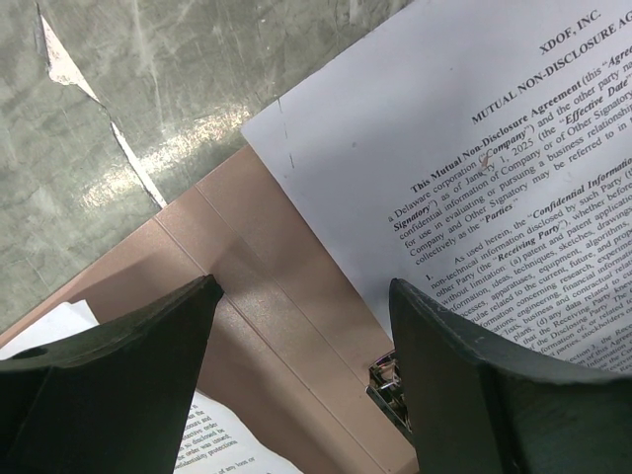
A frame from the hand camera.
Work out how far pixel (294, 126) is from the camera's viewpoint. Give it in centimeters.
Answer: 13.3
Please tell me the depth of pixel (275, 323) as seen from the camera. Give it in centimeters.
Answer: 15.8
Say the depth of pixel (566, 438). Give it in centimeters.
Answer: 4.9
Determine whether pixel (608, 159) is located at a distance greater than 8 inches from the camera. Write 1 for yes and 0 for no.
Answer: 0
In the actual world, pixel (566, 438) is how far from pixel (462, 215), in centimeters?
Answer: 10.4
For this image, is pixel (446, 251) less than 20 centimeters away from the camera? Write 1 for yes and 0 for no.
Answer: 1
